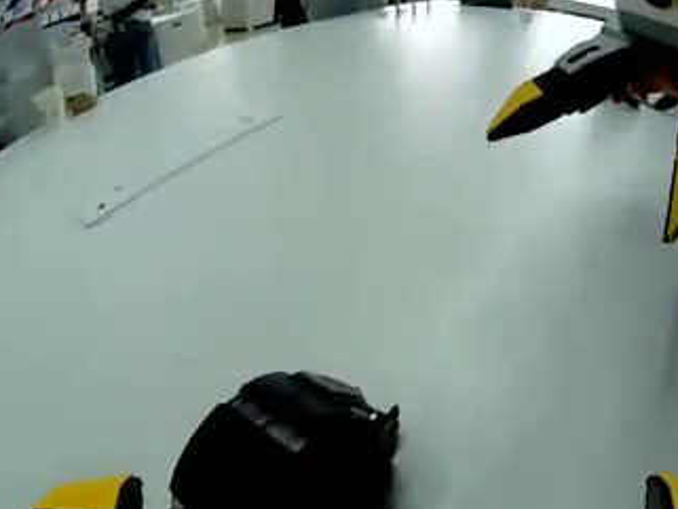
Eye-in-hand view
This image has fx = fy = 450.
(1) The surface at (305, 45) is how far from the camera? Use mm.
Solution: Looks like 1020 millimeters.
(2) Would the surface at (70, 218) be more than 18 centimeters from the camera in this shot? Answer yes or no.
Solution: yes
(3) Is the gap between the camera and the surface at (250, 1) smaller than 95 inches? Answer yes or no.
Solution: no
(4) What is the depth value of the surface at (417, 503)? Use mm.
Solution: Roughly 183 millimeters from the viewpoint.
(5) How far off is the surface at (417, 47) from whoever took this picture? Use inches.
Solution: About 36.1 inches.
